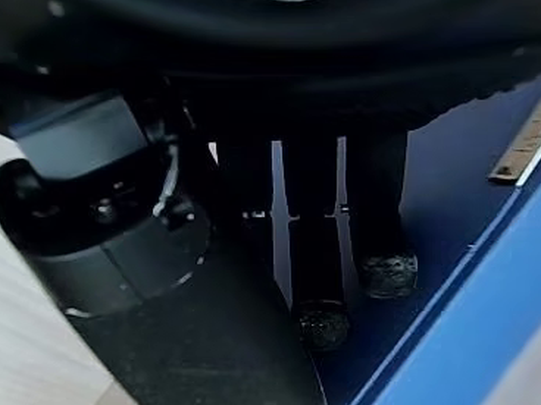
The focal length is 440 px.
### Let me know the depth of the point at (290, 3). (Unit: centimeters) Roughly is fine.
5 cm

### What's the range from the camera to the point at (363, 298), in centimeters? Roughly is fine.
11 cm

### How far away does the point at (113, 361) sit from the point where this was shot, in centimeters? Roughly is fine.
6 cm

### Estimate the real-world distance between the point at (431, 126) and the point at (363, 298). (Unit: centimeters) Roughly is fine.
6 cm

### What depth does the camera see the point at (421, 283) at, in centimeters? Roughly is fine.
10 cm

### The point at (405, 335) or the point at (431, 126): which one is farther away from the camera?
The point at (431, 126)

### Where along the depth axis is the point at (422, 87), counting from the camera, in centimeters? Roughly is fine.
7 cm

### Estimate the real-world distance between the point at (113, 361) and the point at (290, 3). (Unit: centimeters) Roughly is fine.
5 cm

